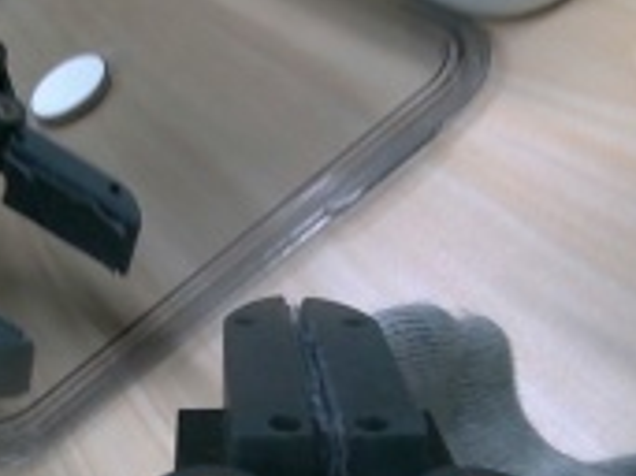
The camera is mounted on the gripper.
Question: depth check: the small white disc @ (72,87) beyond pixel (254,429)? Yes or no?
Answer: yes

